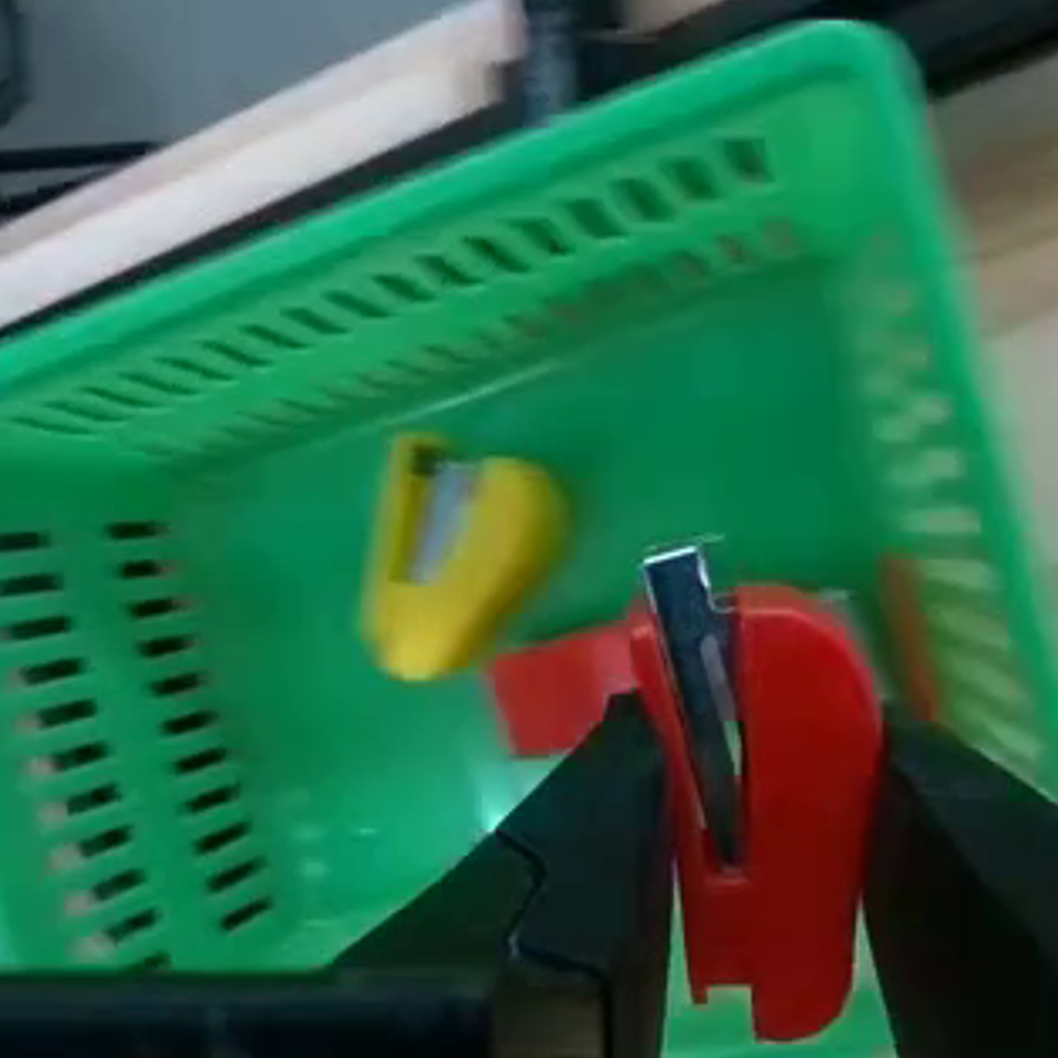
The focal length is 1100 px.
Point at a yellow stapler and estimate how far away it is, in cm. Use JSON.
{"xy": [463, 561], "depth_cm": 17.2}
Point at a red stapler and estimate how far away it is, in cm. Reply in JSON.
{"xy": [766, 780], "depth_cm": 9.5}
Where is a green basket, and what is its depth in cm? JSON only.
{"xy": [119, 503], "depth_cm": 18.7}
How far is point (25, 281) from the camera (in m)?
0.207
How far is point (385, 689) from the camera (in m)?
0.197
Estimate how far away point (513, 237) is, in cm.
14.0
